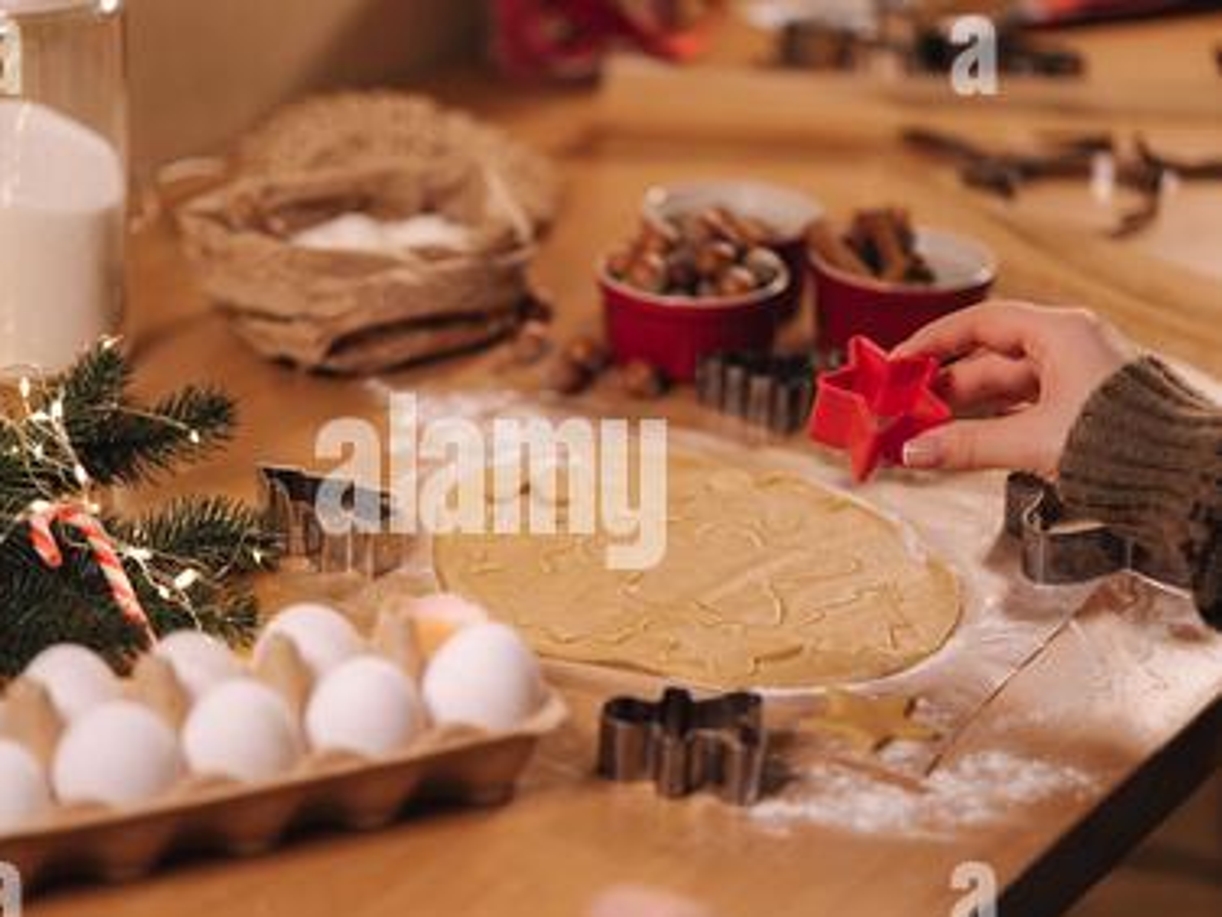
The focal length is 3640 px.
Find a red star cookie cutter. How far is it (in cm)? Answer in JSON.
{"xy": [875, 404], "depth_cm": 151.4}
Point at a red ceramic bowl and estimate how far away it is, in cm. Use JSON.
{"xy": [898, 300], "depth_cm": 172.1}
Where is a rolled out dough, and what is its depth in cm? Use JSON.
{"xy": [723, 586], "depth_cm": 153.8}
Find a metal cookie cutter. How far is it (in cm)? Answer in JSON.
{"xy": [1074, 541], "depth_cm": 154.0}
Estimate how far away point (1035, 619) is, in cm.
151.9
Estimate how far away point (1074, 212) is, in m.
1.971
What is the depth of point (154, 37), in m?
1.962
